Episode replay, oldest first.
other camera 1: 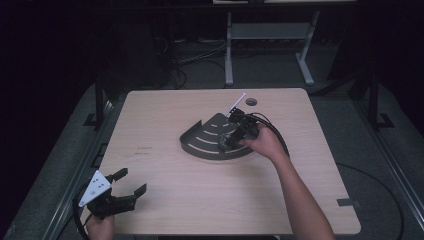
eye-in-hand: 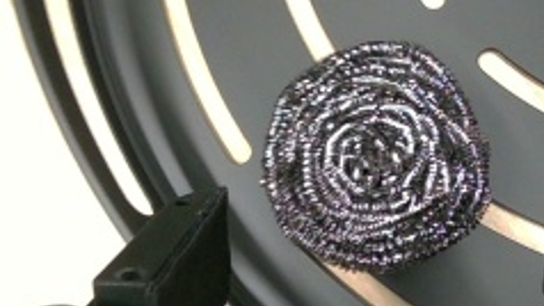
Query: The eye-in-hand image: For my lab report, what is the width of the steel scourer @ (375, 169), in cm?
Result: ~5.4 cm
